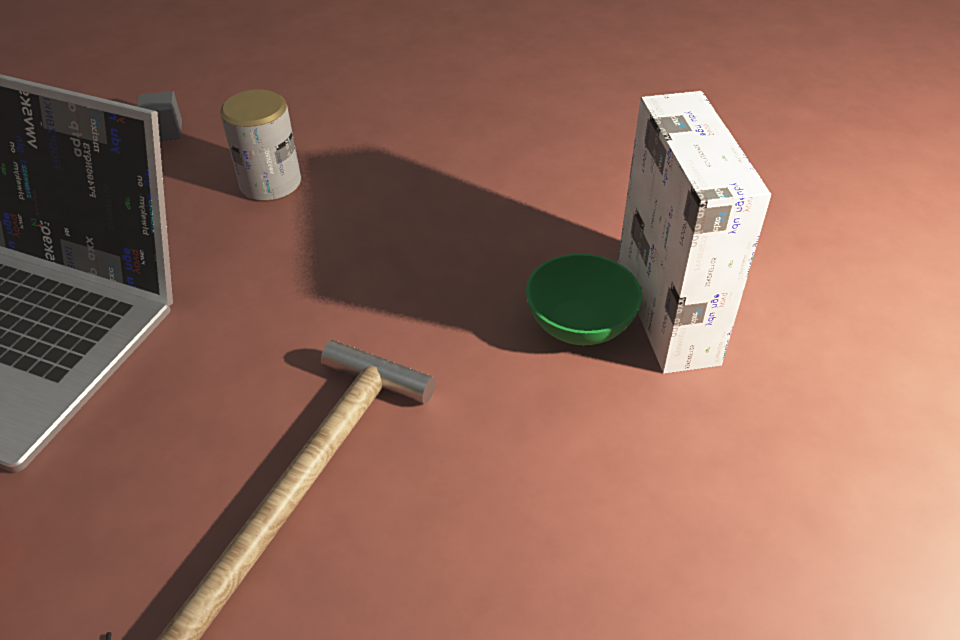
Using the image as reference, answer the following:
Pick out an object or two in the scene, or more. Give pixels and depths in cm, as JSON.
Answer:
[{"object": "cube", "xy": [165, 113], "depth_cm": 108.1}, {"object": "can", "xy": [261, 144], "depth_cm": 95.6}]

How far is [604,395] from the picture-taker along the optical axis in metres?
0.802

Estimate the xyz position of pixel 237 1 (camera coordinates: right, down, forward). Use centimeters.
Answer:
(-39.4, -51.7, 138.8)

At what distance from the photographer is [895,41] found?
1.274 metres

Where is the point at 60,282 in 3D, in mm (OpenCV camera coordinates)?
(-442, -40, 902)

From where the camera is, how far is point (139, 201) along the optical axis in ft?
2.722

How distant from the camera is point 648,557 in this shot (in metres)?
0.685

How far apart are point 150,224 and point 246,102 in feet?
0.678

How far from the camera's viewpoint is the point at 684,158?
71.4 centimetres

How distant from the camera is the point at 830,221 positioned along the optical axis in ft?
3.214

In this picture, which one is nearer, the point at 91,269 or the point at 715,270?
the point at 715,270

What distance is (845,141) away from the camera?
1092mm

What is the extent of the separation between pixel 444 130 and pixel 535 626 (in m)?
0.679

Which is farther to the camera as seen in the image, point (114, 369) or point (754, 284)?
point (754, 284)

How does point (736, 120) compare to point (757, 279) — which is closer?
point (757, 279)

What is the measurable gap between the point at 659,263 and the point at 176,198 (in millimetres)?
584

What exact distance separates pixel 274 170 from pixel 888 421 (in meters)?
0.695

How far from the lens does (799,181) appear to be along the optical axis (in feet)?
3.391
